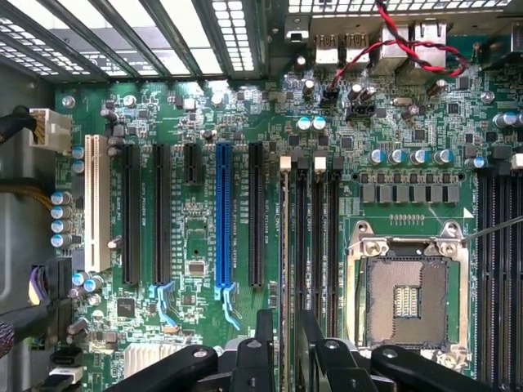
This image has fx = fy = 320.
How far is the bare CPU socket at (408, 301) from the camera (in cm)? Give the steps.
Actual size: about 4.9 cm
Edge pixels: (367, 301), (446, 302)
Size in the image = sqrt((446 - 367)^2 + (302 - 301)^2) = 79 px
Distance from the camera = focal length * actual size / size in the image = 320 * 4.9 / 79 = 19.8 cm
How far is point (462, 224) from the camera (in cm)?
20.2
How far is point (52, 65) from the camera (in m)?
0.188
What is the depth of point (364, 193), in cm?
20.1
